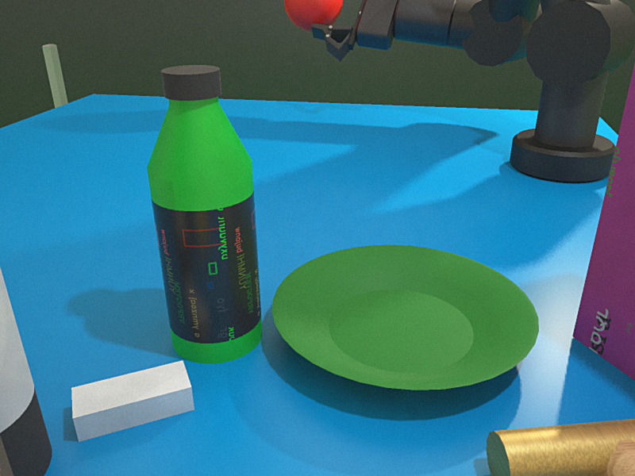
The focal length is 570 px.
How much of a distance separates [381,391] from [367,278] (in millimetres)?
112

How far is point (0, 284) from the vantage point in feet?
0.77

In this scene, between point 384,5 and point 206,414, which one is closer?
point 206,414

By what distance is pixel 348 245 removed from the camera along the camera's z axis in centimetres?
48.5

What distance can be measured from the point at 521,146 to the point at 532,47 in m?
0.10

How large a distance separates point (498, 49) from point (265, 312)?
0.52 m

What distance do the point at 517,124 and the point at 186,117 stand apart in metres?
0.67

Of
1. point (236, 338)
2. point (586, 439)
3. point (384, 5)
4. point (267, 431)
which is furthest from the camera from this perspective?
point (384, 5)

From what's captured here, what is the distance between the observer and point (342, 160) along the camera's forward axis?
69.6 cm

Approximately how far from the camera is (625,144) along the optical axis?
0.994 feet

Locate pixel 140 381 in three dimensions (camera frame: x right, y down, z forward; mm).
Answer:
(-95, 77, 305)

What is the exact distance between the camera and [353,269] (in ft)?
1.37

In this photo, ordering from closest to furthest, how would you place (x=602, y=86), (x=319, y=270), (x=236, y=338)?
(x=236, y=338) < (x=319, y=270) < (x=602, y=86)

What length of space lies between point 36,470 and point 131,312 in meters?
0.14

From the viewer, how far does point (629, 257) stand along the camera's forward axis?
313 millimetres

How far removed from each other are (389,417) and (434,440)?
2.7 centimetres

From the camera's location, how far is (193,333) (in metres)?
0.33

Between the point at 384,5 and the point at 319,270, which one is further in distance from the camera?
the point at 384,5

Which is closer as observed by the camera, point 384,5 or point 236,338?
point 236,338

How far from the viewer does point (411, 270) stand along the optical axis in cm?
42.0

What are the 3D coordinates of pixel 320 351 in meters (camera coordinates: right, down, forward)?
(0.002, 0.066, 0.331)

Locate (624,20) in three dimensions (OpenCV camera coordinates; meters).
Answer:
(0.312, -0.222, 0.576)

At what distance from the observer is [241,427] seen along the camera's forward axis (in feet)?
0.97
